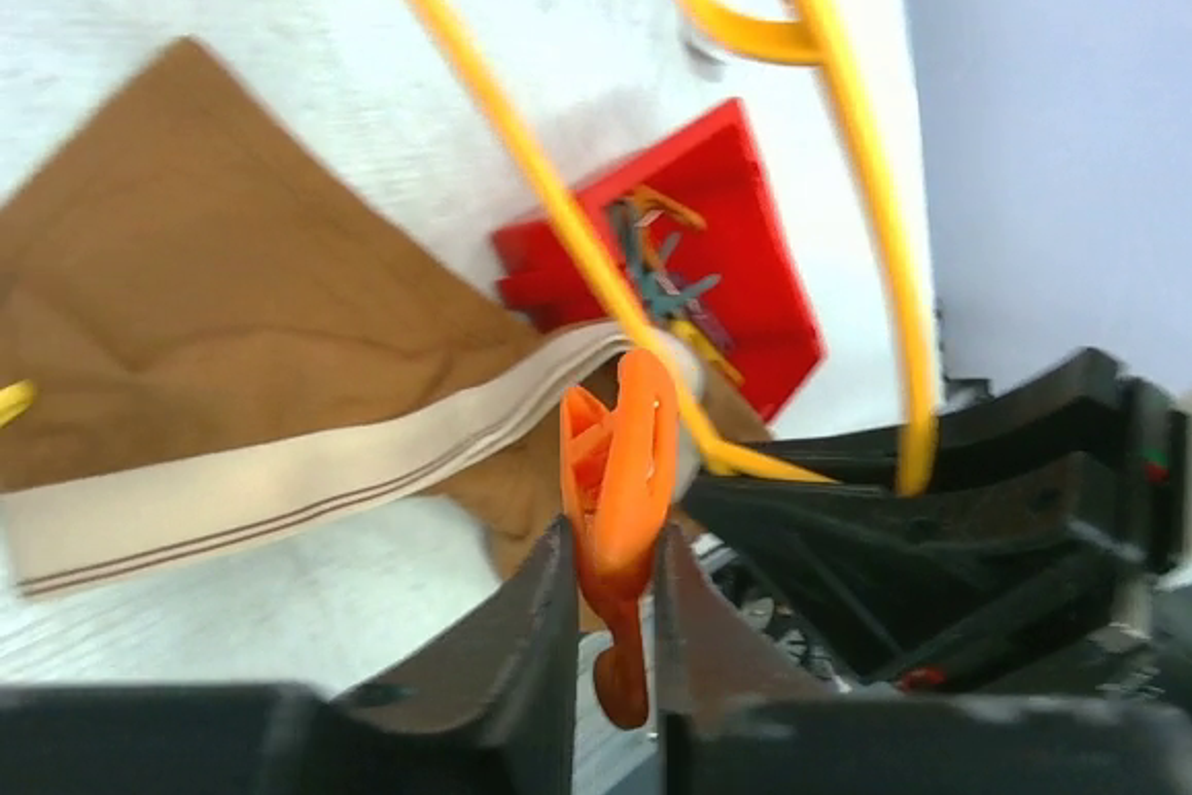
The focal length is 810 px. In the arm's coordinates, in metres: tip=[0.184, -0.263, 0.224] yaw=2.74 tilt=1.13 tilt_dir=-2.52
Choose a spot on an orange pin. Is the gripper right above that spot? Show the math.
Orange pin: pixel (618, 489)
Where the gripper would land: (231, 490)
Offset right in the image ≈ -0.008 m, after correcting for the viewing angle (in raw pixels, the point is right of the landing spot)
Offset up in the image ≈ 0.009 m
Image right, in the arm's axes = (cos(yaw), sin(yaw)) = (cos(2.74), sin(2.74)) = (-0.920, 0.391)
Image up, in the arm's axes = (-sin(yaw), cos(yaw)) = (-0.391, -0.920)
Move = offset right · image right + offset up · image up = -0.008 · (-0.920, 0.391) + 0.009 · (-0.391, -0.920) = (0.004, -0.011) m
New position = tip + move = (0.184, -0.263) + (0.004, -0.011) = (0.188, -0.274) m
Distance to move = √(0.004² + (-0.011)²) = 0.012 m
Lined up (within 0.02 m)? 0.012 < 0.02, so yes
